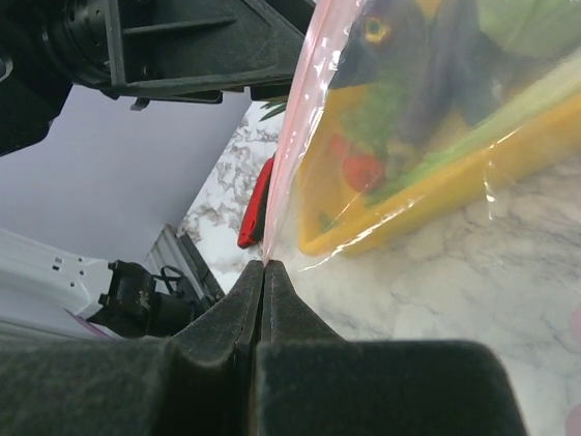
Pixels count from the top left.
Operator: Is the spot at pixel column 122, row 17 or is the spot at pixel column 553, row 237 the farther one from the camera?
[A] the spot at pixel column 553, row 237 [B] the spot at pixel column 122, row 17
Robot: [A]
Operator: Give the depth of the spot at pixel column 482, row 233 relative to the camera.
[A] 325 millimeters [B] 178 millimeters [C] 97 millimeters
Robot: [A]
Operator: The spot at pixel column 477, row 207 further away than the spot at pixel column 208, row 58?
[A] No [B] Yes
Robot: [B]
